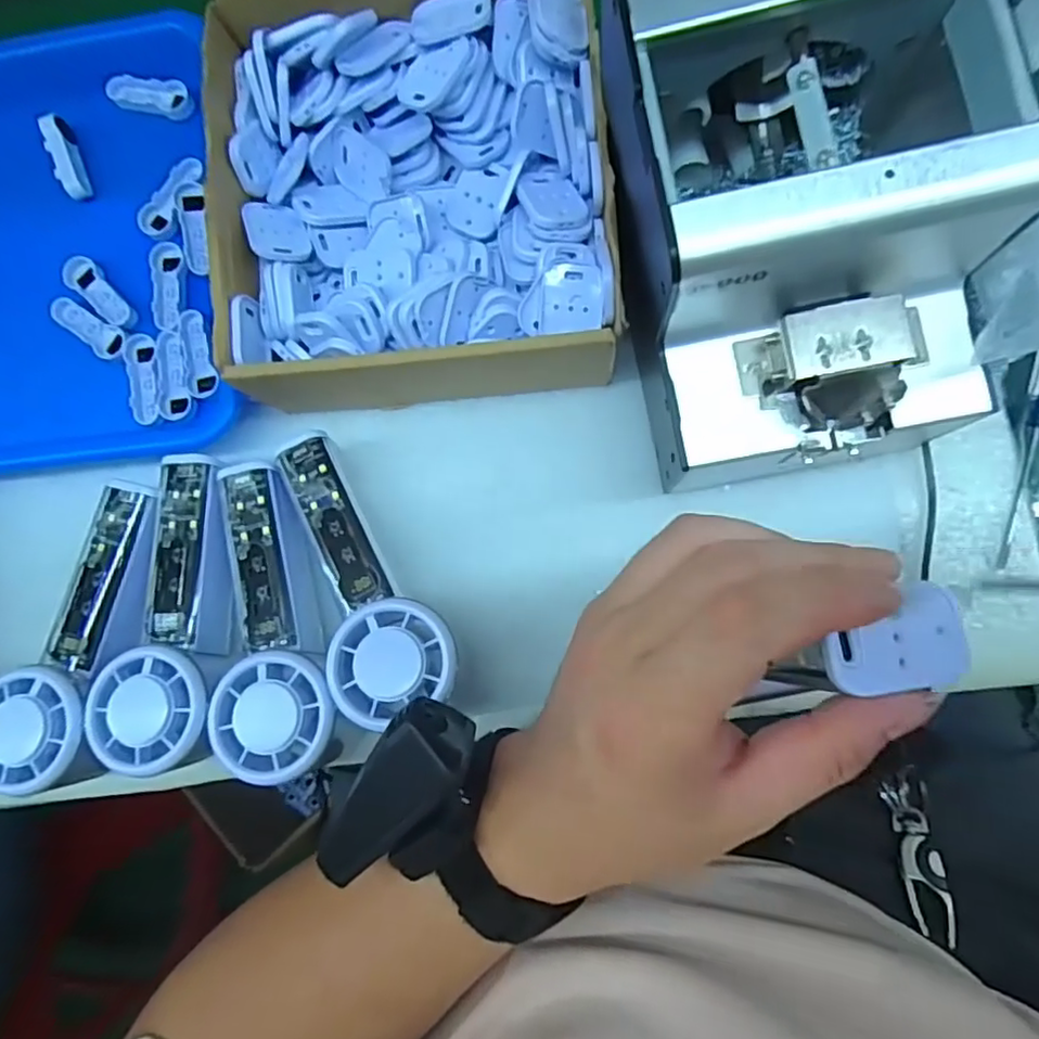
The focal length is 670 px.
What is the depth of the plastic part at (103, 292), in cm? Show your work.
Endpoints: (66, 261), (133, 324)
Physical size ≈ 5.3 cm
Apparent size = √((133 − 66)² + (324 − 261)²) = 92 px
Depth = focal length × physical size / apparent size = 670 × 5.3 / 92 = 38.6 cm
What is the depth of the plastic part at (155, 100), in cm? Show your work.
Endpoints: (105, 84), (194, 104)
Physical size ≈ 5.5 cm
Apparent size = √((194 − 105)² + (104 − 84)²) = 91 px
Depth = focal length × physical size / apparent size = 670 × 5.5 / 91 = 40.5 cm
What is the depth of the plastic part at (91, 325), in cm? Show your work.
Endpoints: (49, 307), (122, 351)
Physical size ≈ 4.9 cm
Apparent size = √((122 − 49)² + (351 − 307)²) = 85 px
Depth = focal length × physical size / apparent size = 670 × 4.9 / 85 = 38.6 cm
